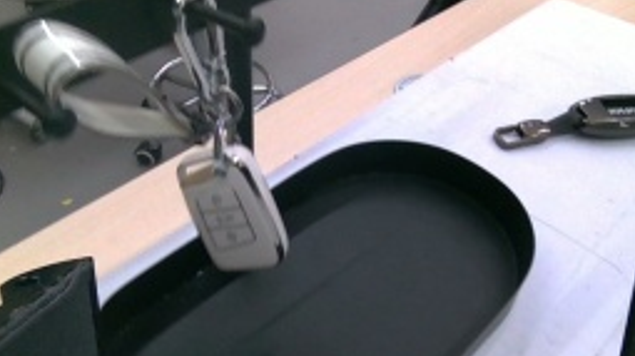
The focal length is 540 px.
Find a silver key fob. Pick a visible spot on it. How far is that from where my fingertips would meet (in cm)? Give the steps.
Where the fingertips would meet: at (355, 281), depth ≈ 11.2 cm
Silver key fob: at (227, 195), depth ≈ 24.1 cm
Ahead = object depth - fingertip depth = 24.1 - 11.2 = 12.9 cm
Right of the fingertips ≈ -4.5 cm
Down from the fingertips ≈ -3.1 cm
Total distance = √(ahead² + right² + down²) = √(12.9² + (-4.5)² + (-3.1)²) = 14.0 cm
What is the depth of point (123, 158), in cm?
136.8
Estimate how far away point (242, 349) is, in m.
0.299
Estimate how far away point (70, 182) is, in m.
1.308
